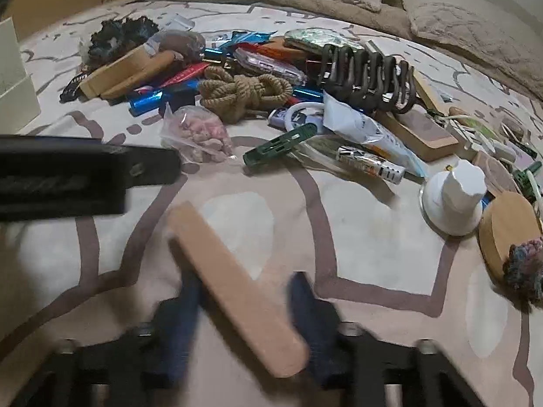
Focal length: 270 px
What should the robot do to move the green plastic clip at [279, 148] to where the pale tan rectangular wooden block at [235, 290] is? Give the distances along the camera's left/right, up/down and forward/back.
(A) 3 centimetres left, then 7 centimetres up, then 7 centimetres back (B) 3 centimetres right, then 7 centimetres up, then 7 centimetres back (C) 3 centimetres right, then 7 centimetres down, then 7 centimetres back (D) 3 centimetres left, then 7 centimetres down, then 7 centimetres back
D

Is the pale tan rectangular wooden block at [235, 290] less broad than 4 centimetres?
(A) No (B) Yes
B

